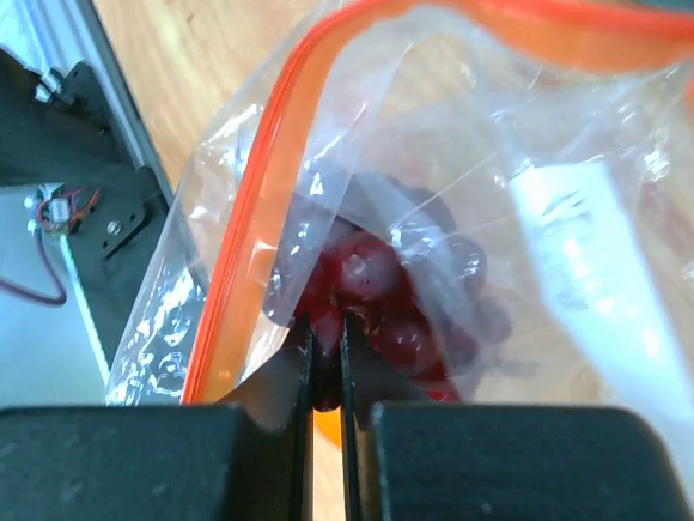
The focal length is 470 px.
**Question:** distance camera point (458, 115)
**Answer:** around 28.5 centimetres

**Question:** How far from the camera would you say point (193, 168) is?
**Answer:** around 36.8 centimetres

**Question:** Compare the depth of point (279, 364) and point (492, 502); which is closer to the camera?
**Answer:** point (492, 502)

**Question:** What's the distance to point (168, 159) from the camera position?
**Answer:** around 39.5 centimetres

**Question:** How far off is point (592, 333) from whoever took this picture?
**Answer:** around 24.5 centimetres

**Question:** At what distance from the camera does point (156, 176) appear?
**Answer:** around 40.0 centimetres

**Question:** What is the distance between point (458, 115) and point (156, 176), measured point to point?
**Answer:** around 26.2 centimetres

